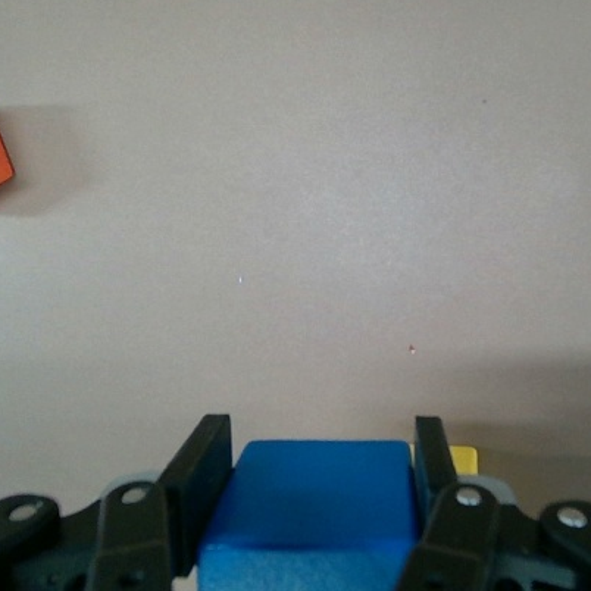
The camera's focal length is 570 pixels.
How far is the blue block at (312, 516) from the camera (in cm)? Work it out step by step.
Actual span ≈ 4.6 cm
Endpoints: (213, 516), (415, 516)
Span in pixels = 415 - 213 = 202 px
Distance from the camera = focal length · actual span / span in pixels = 570 · 4.6 / 202 = 13.0 cm
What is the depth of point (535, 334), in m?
0.26
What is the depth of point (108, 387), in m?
0.31
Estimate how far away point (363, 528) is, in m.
0.12
